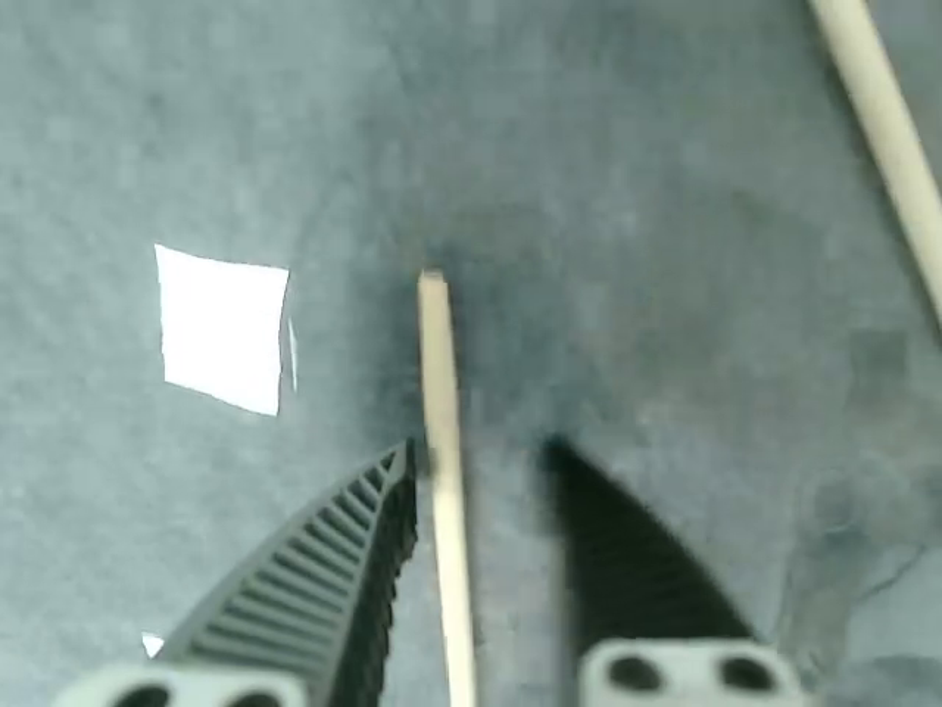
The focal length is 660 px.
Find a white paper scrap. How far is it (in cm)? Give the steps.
Position in the image: (222, 326)
Edges: (161, 333), (292, 325)
Size in the image = √((292 - 161)² + (333 - 325)²) = 131 px
True size ≈ 2.0 cm
Depth = focal length · true size / size in the image = 660 · 2.0 / 131 = 10.1 cm
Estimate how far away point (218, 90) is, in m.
0.09
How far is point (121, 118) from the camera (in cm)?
9.0
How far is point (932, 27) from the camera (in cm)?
8.8
